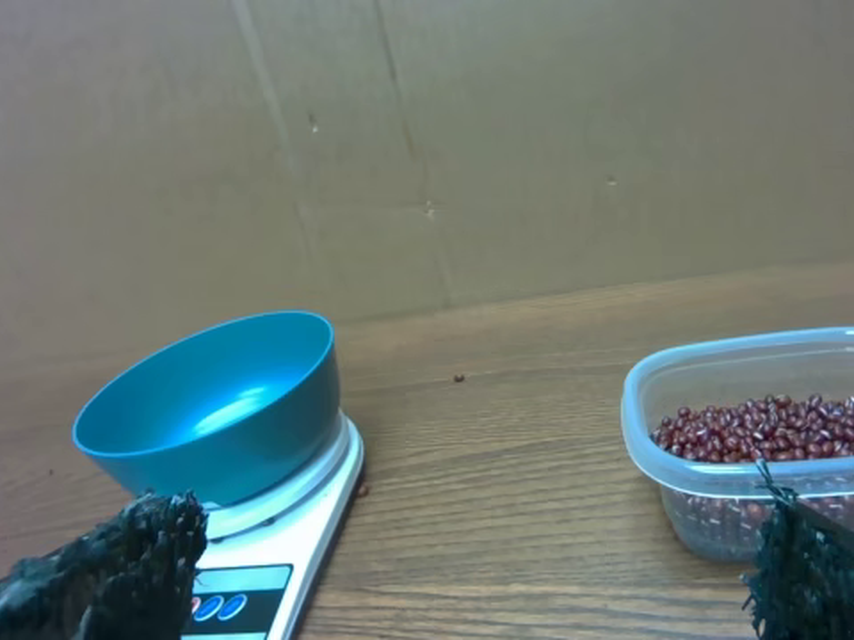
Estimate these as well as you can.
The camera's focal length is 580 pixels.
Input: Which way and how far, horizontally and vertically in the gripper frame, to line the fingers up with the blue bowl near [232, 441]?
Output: 14.2 cm to the left and 12.4 cm down
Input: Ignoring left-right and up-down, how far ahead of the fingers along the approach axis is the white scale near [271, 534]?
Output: About 18.8 cm
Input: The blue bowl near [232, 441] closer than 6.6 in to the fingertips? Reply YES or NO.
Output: NO
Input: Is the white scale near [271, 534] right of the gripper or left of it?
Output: Left
